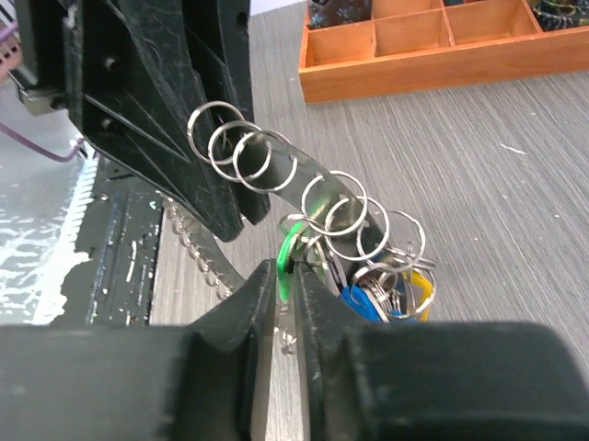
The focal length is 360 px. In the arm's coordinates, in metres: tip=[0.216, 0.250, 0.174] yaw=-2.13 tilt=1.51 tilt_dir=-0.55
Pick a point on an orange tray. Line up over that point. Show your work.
Orange tray: pixel (433, 56)
Going straight down, the gripper lands at: (284, 267)
Gap right in the picture ≈ 0.144 m
Gap up in the picture ≈ 0.305 m
Picture right, in the arm's axes = (cos(yaw), sin(yaw)) = (cos(-2.13), sin(-2.13)) = (-0.531, -0.848)
Picture up, in the arm's axes = (-sin(yaw), cos(yaw)) = (0.848, -0.531)
Move = gap right · picture right + gap up · picture up = 0.144 · (-0.531, -0.848) + 0.305 · (0.848, -0.531) = (0.182, -0.284) m
New position = tip + move = (0.216, 0.250) + (0.182, -0.284) = (0.398, -0.034) m
Length of the move = √(0.182² + (-0.284)²) = 0.337 m
Lined up before the move (within 0.02 m)? 0.337 ≥ 0.02, so no
